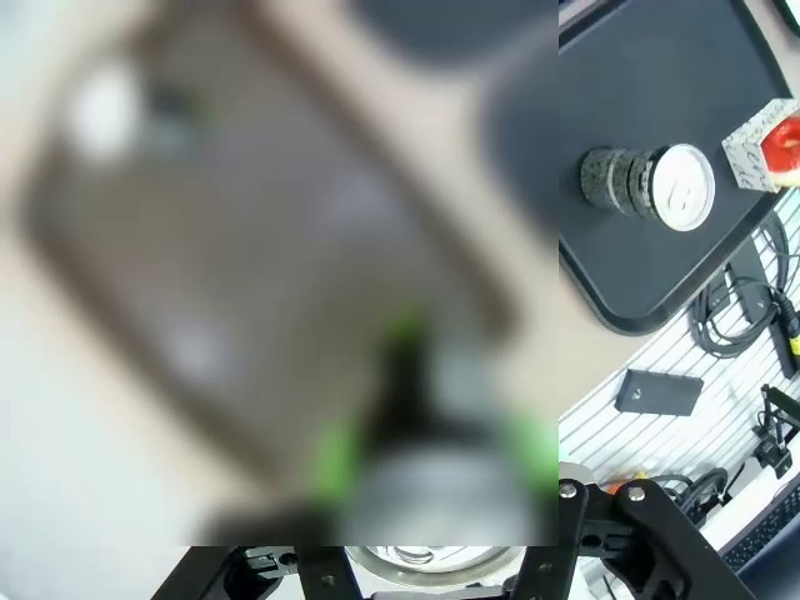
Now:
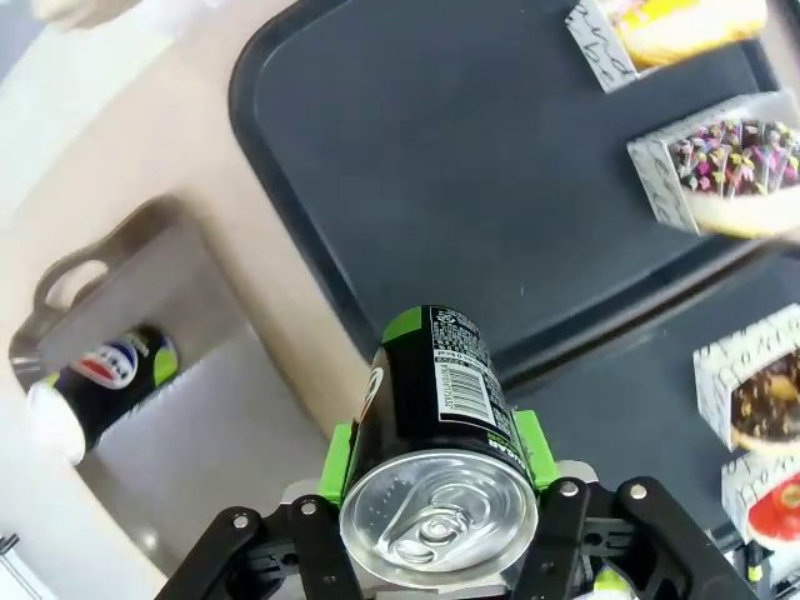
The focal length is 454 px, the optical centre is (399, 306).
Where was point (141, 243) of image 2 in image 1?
[169, 29]
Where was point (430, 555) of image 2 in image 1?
moved
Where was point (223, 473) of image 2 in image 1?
[263, 246]
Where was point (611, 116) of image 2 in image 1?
out of view
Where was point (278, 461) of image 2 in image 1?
[322, 202]
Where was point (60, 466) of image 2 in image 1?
[68, 358]
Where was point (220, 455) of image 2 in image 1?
[259, 222]
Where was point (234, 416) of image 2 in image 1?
[271, 164]
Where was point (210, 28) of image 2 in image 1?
out of view
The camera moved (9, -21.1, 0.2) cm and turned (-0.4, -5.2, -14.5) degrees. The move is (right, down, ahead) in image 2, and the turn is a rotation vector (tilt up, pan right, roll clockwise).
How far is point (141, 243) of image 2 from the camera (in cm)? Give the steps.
Match in image 1: (169, 29)
Lens distortion: too large to triangulate
Depth: about 28.8 cm
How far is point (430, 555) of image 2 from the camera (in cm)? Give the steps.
Match in image 1: it moved, so can't triangulate
Depth: about 10.6 cm
